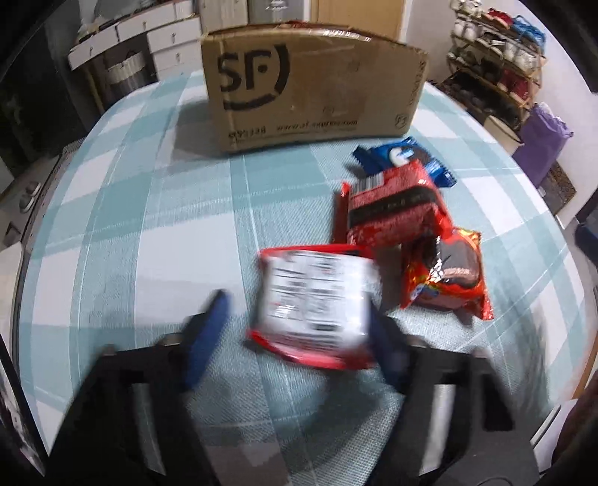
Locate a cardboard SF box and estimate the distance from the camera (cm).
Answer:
(310,82), 14.2 cm

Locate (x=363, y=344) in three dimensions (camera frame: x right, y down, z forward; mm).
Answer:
(31, 48, 89)

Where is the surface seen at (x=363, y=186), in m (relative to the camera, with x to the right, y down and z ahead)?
(0.042, -0.029, 0.129)

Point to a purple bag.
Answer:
(541, 131)

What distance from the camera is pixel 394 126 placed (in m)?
0.194

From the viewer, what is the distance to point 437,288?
0.099 meters

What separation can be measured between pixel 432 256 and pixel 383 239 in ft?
0.095

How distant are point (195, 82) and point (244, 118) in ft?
0.889

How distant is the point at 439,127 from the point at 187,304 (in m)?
0.340

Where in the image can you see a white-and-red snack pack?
[318, 303]

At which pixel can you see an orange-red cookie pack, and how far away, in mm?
(444, 276), 98 mm

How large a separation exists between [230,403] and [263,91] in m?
0.194

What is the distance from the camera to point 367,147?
196 millimetres

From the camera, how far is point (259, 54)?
11.6 centimetres

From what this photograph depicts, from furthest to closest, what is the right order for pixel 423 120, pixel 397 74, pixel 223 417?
pixel 423 120 → pixel 397 74 → pixel 223 417

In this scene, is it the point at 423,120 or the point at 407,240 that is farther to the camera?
the point at 423,120

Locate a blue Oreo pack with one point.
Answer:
[404, 159]

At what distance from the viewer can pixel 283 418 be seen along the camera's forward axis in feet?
0.285

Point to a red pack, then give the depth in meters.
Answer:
(392, 208), 0.107 meters

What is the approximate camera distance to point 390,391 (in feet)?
0.304

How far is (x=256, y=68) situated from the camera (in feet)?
0.407

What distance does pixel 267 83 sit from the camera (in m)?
0.136

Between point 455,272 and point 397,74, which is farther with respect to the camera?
point 397,74
